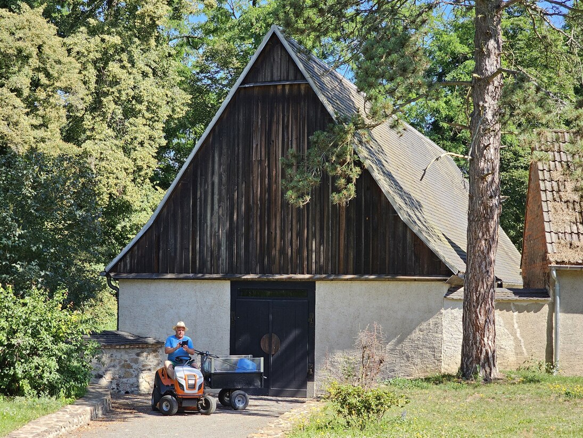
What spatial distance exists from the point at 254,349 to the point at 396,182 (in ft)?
16.4

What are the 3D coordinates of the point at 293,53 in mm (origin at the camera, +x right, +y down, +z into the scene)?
(36, -3764, 16281)

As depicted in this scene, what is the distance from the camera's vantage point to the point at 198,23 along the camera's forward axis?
32.8 metres

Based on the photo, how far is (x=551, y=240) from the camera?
15906mm

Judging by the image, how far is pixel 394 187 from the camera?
15961 millimetres

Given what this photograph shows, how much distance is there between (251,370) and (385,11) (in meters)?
7.63

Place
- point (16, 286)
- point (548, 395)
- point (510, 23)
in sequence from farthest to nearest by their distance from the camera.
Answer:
point (510, 23) → point (16, 286) → point (548, 395)

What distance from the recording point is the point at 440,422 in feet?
33.1

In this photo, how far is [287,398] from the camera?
15633mm

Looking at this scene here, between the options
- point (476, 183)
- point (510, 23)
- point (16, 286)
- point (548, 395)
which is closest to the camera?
point (548, 395)

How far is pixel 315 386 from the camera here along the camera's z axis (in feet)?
51.6

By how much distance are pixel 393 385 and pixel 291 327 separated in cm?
272

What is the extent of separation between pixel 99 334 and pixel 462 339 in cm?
796

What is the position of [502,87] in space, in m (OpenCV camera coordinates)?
(4.04, -2.51, 13.66)

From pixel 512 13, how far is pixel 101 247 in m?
20.2

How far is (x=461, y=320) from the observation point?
49.8 ft

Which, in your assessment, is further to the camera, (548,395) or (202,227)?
(202,227)

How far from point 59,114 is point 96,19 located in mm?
4378

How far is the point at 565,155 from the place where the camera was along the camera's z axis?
1750cm

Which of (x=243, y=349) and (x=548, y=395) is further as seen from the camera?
(x=243, y=349)

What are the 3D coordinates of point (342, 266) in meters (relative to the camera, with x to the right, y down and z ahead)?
(1.11, 1.05, 15.70)

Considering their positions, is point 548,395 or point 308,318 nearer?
point 548,395

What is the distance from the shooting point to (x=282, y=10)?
49.3 feet
